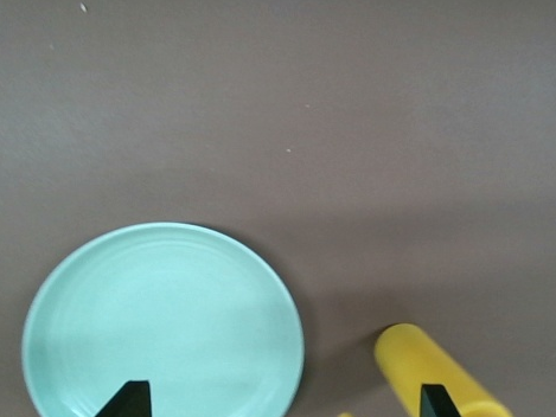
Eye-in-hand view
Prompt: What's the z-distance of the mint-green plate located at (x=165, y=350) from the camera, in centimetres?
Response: about 36.3 centimetres

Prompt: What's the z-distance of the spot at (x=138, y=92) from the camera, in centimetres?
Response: about 35.1 centimetres

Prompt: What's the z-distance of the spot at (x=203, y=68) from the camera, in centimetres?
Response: about 35.2 centimetres

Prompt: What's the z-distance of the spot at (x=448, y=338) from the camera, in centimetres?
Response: about 38.1 centimetres

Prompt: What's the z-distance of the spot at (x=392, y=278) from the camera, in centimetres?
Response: about 37.4 centimetres

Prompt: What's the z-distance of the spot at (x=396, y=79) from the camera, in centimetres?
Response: about 36.0 centimetres

